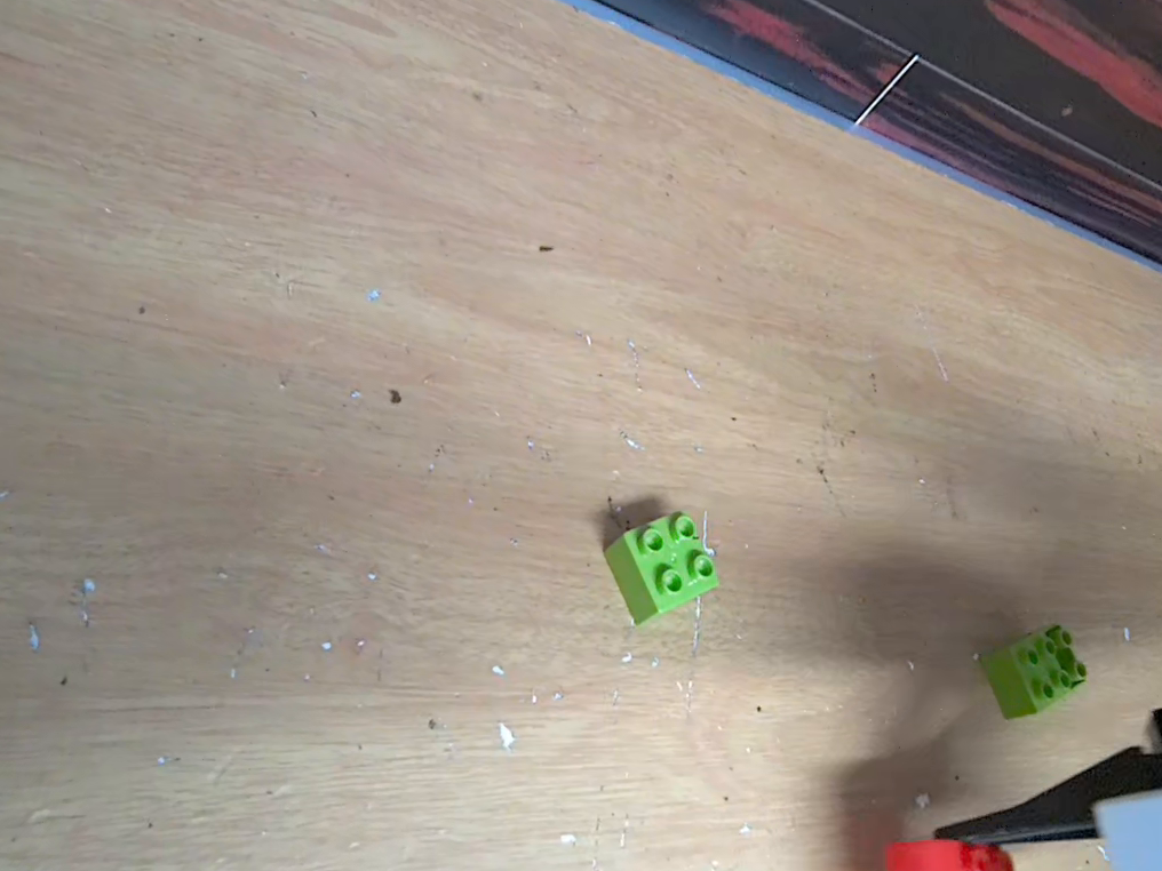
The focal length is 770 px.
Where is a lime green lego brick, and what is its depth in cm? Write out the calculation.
Position in the image: (657, 558)
Opposite edges: (618, 585), (704, 547)
Size in the image = sqrt((704 - 618)^2 + (585 - 547)^2) = 94 px
Real size ≈ 3.6 cm
Depth = focal length * real size / size in the image = 770 * 3.6 / 94 = 29.5 cm
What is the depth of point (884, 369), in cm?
43.9
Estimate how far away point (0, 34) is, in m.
0.264
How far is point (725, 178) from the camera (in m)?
0.429
